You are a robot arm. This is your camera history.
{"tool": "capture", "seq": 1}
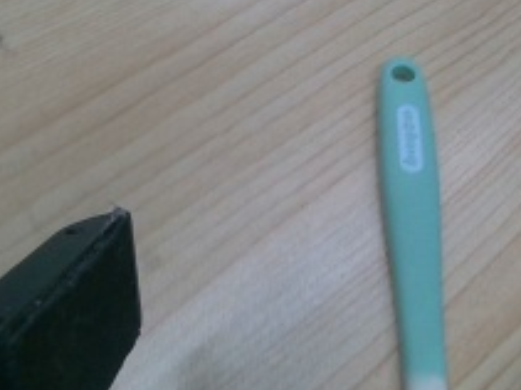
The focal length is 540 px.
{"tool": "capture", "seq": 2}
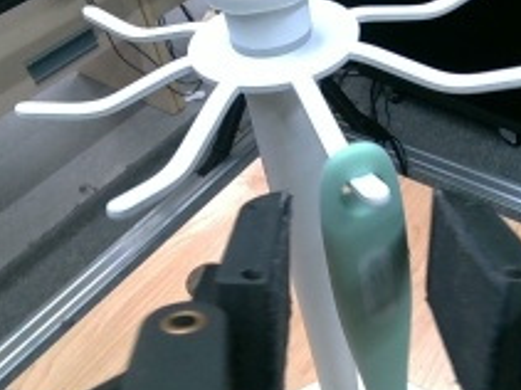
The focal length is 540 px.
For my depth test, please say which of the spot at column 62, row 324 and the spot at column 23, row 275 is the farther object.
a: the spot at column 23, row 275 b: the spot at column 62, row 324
a
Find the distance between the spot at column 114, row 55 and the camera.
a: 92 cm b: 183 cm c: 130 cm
b
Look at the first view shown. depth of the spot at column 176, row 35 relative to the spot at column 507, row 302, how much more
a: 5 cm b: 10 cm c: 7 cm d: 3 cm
a
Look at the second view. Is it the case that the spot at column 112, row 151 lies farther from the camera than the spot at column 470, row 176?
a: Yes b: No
a
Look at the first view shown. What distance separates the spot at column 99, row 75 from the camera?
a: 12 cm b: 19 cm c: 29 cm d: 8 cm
b
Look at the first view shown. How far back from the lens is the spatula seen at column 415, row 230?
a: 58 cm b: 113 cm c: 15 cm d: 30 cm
c
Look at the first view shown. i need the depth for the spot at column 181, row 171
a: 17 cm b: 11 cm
a
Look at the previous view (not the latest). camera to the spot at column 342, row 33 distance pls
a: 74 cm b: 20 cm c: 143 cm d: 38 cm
b
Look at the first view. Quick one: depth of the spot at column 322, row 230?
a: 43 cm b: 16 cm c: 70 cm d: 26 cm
b
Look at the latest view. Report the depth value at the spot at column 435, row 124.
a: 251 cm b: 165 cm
b
